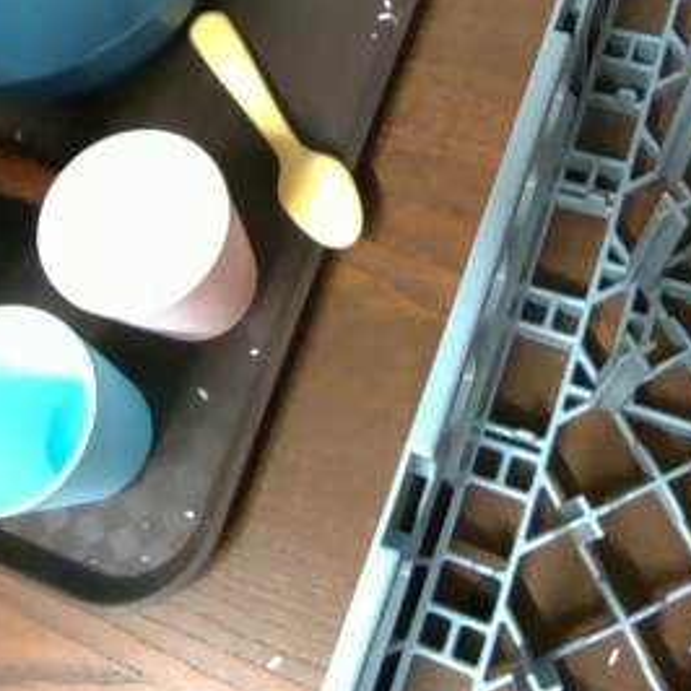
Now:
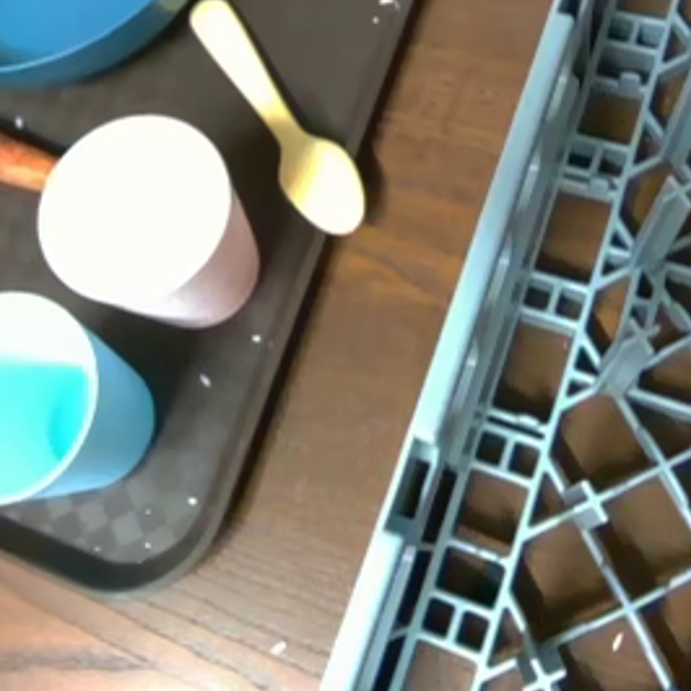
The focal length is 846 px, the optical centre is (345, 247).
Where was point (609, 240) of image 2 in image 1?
[605, 255]
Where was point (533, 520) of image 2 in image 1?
[530, 535]
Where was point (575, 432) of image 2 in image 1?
[571, 447]
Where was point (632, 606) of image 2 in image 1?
[628, 621]
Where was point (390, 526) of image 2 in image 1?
[387, 540]
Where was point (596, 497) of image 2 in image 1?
[592, 512]
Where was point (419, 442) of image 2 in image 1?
[416, 457]
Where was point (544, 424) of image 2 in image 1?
[540, 439]
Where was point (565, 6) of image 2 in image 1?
[561, 23]
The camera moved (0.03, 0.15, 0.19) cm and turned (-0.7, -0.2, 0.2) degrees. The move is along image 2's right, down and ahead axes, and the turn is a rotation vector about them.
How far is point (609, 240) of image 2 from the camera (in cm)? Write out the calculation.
In image 1: (605, 255)
Lens distortion: small
Without the rotation = (605, 255) rotated by (0.7, 0.2, -0.2) degrees = (608, 244)
Shift in y = 244 - 240 = 4 px, too small to triangulate
Estimated depth ≈ 36.0 cm
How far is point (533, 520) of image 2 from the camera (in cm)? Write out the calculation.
In image 1: (530, 535)
Lens distortion: small
Without the rotation = (530, 535) rotated by (0.7, 0.2, -0.2) degrees = (533, 523)
Shift in y = 523 - 520 = 3 px, too small to triangulate
Estimated depth ≈ 33.2 cm
